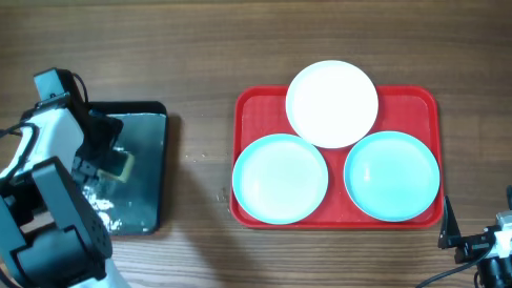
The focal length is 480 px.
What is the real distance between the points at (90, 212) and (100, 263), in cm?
5.7
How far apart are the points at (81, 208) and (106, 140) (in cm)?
38.4
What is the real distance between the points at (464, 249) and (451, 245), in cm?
2.7
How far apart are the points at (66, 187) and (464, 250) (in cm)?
51.6
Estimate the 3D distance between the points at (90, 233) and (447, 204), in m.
0.492
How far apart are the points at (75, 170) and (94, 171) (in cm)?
4.2
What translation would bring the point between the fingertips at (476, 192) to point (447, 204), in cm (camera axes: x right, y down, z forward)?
-5.0, 1.7, -1.7
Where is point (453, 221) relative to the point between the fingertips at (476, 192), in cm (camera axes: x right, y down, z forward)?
-4.8, 4.1, -4.0
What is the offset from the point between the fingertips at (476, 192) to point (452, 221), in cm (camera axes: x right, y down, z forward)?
-4.9, 4.1, -4.0
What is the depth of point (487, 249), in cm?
68.0
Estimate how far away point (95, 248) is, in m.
0.513
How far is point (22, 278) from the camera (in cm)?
50.3
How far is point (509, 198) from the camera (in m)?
0.743
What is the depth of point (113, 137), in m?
0.863
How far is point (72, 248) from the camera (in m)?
0.507
